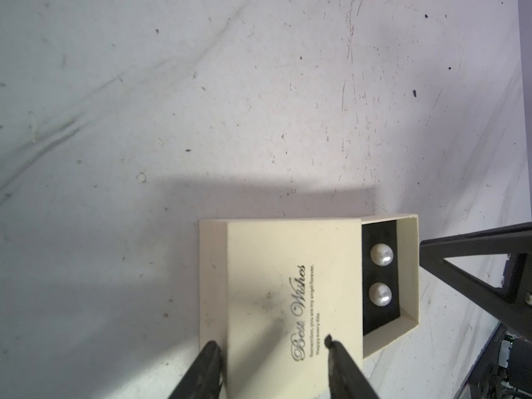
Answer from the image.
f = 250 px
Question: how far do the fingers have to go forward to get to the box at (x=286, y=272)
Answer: Roughly 2.4 centimeters.

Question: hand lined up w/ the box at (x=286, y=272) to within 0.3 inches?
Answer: nope

